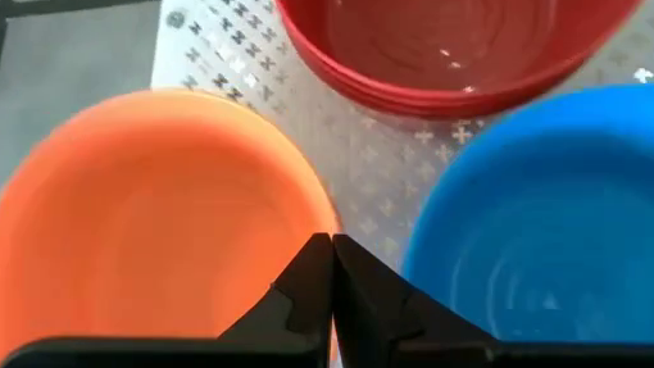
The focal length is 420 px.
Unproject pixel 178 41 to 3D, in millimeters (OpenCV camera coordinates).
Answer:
(-71, -68, 194)

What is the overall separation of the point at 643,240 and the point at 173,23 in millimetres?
214

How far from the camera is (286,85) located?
0.593ft

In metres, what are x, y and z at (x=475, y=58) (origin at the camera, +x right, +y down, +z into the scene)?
(0.060, -0.051, 0.173)

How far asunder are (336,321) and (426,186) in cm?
8.4

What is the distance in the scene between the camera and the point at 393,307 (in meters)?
0.07

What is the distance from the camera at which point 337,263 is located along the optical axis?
0.294ft

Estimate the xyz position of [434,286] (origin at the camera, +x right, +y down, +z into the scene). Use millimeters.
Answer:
(37, 36, 148)

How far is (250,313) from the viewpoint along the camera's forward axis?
64 millimetres

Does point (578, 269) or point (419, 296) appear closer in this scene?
point (419, 296)

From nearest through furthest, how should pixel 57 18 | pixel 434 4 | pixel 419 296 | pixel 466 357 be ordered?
pixel 466 357 < pixel 419 296 < pixel 434 4 < pixel 57 18

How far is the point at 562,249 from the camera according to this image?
0.15 meters

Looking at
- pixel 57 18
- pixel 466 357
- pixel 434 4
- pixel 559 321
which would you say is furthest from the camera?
pixel 57 18

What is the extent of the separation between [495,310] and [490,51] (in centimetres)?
10.1

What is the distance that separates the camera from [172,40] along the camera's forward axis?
7.67 inches

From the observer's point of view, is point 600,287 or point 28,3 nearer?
point 600,287

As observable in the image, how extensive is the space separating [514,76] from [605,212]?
0.198ft

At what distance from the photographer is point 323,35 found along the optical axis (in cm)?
17.9

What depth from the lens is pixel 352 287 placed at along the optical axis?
80 mm

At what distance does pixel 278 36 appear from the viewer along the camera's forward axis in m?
0.19

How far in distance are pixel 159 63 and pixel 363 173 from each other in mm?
112

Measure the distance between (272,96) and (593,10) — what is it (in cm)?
12.2
